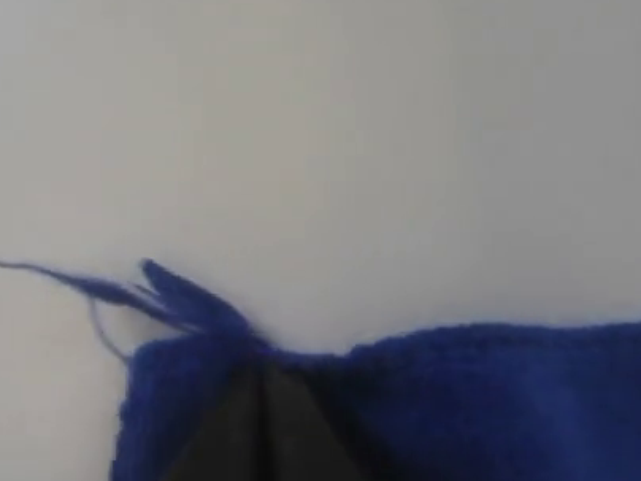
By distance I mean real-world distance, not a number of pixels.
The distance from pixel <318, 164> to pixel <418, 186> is 1.9 cm.
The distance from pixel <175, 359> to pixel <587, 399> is 7.0 cm.
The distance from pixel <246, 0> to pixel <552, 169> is 6.5 cm.
